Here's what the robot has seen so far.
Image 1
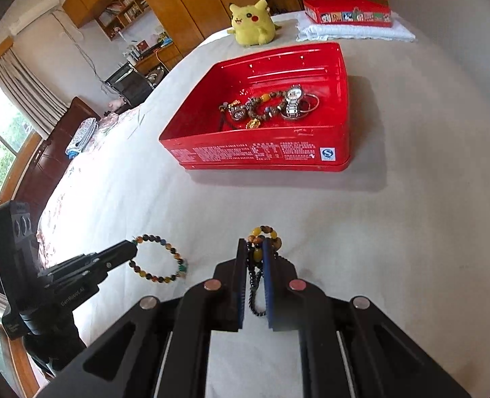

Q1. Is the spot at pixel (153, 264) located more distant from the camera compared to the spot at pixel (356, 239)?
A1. yes

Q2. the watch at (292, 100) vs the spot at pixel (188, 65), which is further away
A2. spot at pixel (188, 65)

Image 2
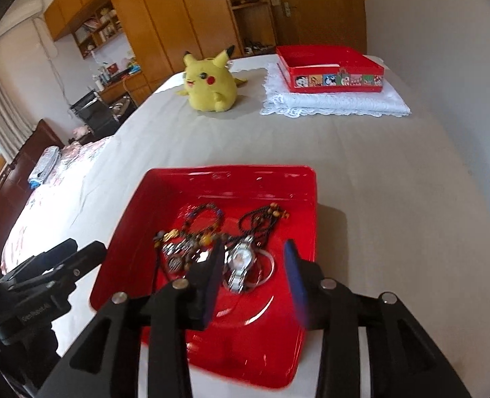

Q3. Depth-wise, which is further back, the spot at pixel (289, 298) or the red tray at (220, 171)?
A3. red tray at (220, 171)

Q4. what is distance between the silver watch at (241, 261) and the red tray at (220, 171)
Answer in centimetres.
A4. 11.8

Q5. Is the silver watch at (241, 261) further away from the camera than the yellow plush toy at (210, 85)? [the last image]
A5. no

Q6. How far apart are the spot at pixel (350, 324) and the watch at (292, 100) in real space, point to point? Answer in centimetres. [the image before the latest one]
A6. 29.1

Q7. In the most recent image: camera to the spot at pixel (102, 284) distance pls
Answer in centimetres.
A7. 20.9

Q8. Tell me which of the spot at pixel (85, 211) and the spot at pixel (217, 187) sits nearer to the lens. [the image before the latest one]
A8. spot at pixel (217, 187)

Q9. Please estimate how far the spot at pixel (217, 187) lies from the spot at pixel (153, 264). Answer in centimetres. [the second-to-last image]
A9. 14.0

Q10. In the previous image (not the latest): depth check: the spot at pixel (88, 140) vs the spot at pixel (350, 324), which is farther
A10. spot at pixel (88, 140)

